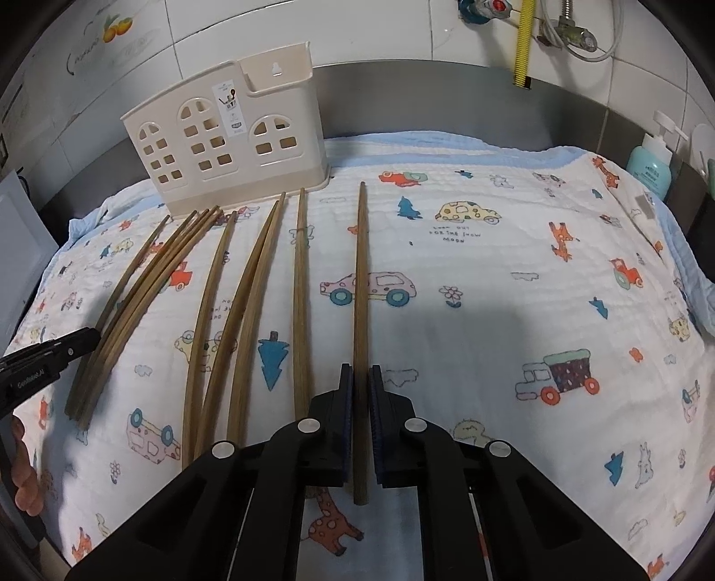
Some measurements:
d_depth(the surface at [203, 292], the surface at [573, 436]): 3 in
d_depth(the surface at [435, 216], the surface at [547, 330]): 3 in
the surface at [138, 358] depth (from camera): 6 in
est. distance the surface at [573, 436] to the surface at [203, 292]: 9 in
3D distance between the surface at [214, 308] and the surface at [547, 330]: 8 in
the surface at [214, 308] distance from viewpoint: 7 in
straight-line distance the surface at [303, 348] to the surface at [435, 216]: 6 in
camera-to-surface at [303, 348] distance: 5 in
